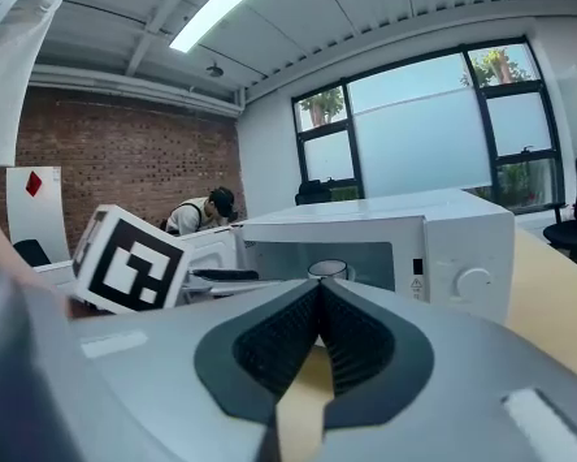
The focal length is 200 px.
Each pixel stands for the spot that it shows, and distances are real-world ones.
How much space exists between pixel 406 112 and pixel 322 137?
1.251 meters

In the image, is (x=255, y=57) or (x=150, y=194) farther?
(x=150, y=194)

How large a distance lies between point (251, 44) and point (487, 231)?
2.845m

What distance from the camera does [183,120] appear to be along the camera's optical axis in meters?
2.639

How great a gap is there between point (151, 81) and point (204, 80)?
0.818 m

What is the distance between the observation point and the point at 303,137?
9.377ft

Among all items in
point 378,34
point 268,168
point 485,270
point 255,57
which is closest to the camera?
point 485,270

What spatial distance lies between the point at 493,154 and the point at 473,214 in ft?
8.104

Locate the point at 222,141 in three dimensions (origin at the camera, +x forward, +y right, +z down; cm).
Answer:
(322.1, -121.0, -153.3)

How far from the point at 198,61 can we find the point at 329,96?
191.8cm

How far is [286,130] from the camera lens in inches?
110.76

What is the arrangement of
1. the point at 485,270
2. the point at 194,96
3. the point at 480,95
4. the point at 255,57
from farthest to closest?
the point at 194,96 → the point at 255,57 → the point at 480,95 → the point at 485,270

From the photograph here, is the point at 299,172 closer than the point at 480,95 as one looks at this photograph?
No

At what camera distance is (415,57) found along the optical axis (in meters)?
1.500

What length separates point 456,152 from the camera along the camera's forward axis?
1612 millimetres

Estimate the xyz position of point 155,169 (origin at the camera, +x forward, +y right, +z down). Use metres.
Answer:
(2.487, -1.902, -0.767)

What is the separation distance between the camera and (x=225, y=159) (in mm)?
3313

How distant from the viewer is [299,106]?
274.4 centimetres

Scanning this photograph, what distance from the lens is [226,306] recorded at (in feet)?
0.287

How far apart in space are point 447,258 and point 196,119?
141.83 inches

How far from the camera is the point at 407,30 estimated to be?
47.95 inches

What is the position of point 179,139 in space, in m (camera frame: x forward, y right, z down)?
(2.670, -1.706, -1.299)

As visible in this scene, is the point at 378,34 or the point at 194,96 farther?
the point at 194,96
